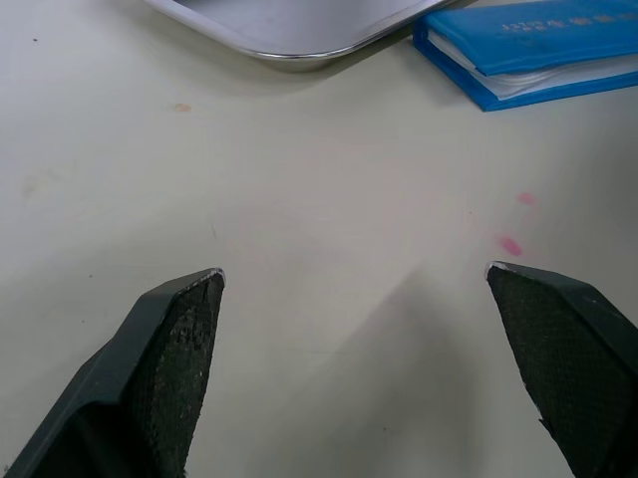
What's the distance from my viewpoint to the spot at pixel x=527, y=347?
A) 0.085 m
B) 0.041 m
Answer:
A
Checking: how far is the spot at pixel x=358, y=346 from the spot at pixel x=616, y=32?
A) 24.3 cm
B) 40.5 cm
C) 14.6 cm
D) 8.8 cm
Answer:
A
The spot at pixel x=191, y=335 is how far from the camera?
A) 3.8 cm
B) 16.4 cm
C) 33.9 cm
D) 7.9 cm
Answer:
D
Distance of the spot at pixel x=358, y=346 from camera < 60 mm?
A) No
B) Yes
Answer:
A
